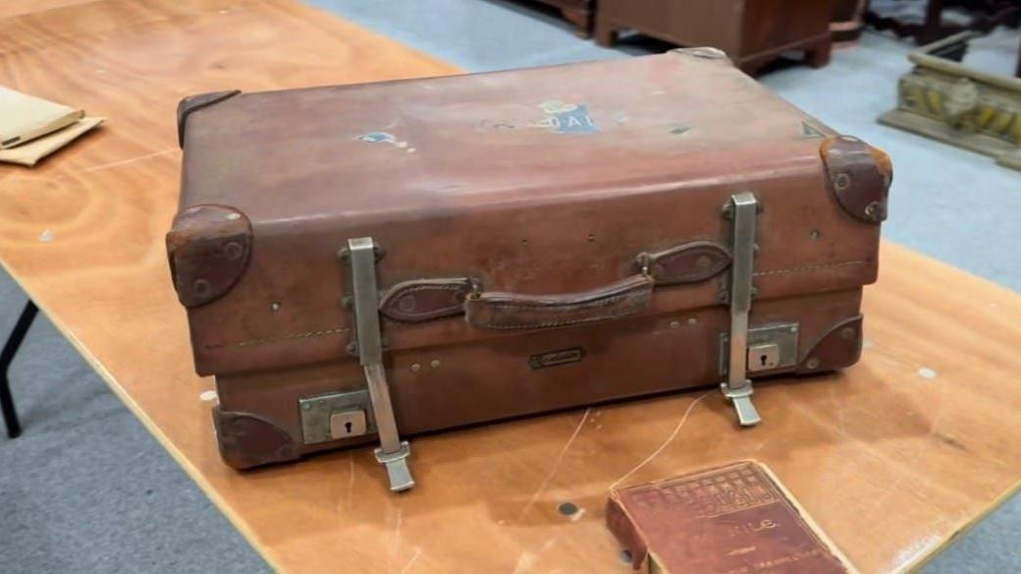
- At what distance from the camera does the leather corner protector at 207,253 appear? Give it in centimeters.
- 133.1 cm.
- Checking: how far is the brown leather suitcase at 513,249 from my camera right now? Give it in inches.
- 54.8 in.
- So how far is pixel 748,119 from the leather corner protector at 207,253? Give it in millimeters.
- 510 mm.
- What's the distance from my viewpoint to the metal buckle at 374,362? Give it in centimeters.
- 139.2 cm.
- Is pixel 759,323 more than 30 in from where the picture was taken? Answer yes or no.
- Yes.
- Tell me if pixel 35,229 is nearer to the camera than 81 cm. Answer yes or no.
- No.
